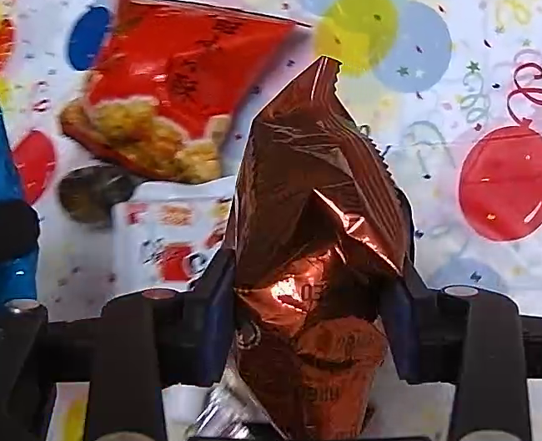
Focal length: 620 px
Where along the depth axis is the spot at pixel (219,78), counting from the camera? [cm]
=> 28.0 cm.
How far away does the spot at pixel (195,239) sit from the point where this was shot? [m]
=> 0.265 m.
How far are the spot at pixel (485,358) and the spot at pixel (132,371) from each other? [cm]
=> 4.5 cm.
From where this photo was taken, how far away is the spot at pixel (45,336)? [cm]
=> 8.9 cm.
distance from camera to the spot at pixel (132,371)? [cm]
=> 7.6 cm.
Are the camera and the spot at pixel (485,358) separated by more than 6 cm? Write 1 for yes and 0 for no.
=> 1
